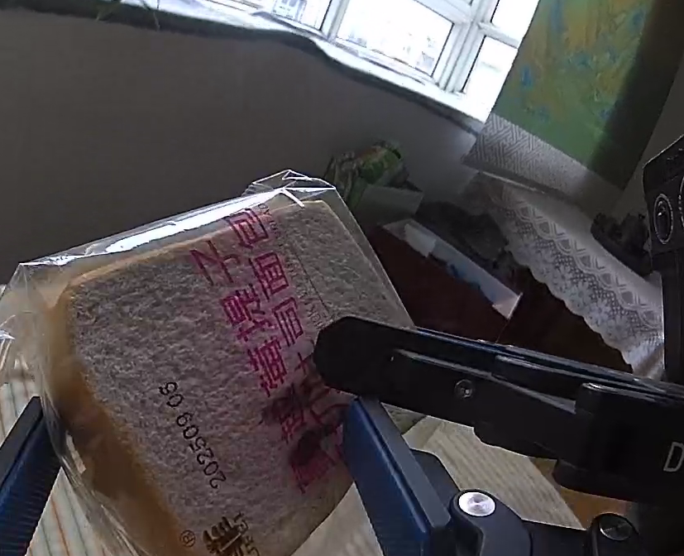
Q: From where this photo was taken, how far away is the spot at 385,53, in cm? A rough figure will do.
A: 196
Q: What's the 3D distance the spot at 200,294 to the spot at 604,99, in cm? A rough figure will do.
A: 189
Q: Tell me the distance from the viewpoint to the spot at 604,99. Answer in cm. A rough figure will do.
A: 158
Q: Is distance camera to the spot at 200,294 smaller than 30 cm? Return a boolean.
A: True
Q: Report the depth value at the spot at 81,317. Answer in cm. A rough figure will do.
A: 9
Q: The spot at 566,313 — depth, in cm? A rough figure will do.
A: 142
